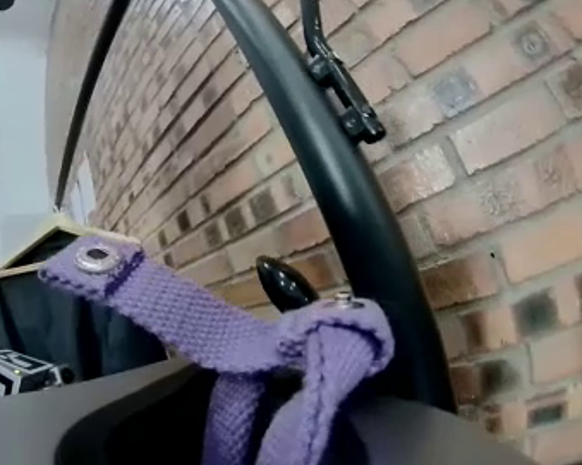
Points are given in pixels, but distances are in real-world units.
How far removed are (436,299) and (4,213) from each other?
297.1cm

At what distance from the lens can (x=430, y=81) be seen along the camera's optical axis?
0.271 metres

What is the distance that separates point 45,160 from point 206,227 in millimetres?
2800

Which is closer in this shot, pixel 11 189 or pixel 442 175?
pixel 442 175

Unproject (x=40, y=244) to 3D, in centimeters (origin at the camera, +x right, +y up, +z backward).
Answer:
(-71.4, -4.4, -52.7)

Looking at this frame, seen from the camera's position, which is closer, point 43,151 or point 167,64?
point 167,64

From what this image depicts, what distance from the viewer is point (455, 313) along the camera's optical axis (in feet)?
0.941

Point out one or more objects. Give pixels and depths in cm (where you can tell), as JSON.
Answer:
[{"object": "black curved coat rack pole", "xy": [335, 181], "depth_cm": 11.2}, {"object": "round knob", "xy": [285, 283], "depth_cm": 12.9}, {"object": "hook peg", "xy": [321, 40]}]

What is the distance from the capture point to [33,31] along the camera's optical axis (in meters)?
1.894

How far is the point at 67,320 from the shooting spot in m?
0.502

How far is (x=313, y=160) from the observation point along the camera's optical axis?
0.114 meters

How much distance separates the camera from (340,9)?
30.5 cm

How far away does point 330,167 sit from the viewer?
0.367 ft

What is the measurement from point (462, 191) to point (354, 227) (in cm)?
23.4

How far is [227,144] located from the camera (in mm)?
448

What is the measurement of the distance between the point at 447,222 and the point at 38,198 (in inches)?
117.18

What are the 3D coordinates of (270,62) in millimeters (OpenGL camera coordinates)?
(-7, 84, -115)

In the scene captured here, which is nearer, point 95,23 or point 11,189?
point 95,23
